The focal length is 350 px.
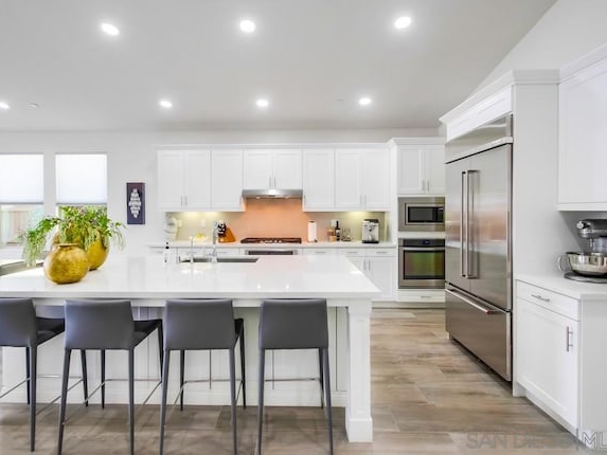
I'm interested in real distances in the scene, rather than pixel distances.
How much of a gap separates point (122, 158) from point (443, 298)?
5499 millimetres

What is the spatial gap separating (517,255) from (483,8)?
2.58 m

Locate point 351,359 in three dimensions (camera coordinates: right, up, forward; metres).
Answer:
(0.28, -0.78, 2.10)

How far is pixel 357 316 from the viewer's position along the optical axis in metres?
2.08

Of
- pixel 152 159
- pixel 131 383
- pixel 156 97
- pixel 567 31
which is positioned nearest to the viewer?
pixel 131 383

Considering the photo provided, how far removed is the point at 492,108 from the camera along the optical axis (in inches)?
117

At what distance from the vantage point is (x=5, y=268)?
3.53 meters

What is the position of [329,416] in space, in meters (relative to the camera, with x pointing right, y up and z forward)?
(0.14, -1.04, 1.93)

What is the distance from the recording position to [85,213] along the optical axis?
8.33 ft

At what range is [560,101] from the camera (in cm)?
269

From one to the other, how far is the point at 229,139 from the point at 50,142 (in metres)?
3.01

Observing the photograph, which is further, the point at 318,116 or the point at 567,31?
the point at 318,116

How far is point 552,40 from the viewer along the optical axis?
3701 millimetres

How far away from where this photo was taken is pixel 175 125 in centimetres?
560

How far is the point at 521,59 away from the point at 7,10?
5.55 metres

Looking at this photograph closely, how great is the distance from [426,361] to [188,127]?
479 cm

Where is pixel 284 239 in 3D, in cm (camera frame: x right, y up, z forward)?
(-30, -19, 547)

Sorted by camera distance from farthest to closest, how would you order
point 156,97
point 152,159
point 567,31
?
point 152,159
point 156,97
point 567,31

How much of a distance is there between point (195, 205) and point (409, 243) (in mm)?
3239

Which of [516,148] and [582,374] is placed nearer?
[582,374]

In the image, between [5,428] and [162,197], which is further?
[162,197]

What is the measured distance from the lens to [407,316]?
481 centimetres

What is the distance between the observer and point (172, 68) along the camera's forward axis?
426cm
